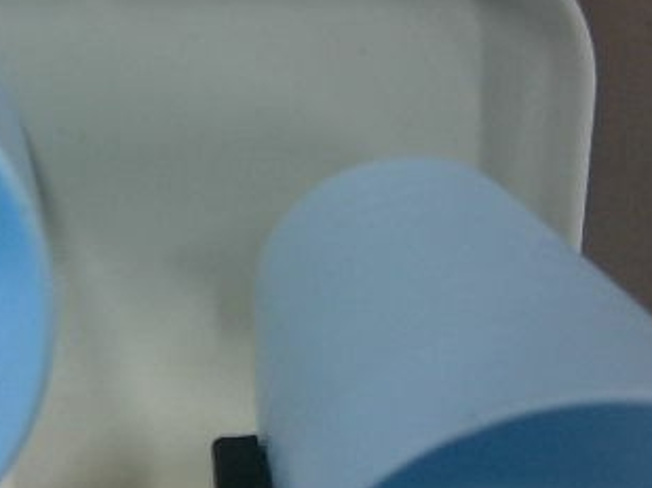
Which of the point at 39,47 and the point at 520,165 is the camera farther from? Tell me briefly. The point at 520,165 is farther.
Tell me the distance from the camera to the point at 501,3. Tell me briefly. Close to 204 mm.
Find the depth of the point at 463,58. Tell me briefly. Maybe 205 mm.
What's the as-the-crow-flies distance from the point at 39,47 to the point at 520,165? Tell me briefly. Estimated: 105 mm.
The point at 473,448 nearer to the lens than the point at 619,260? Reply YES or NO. YES.
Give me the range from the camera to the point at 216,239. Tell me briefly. Looks like 207 mm.
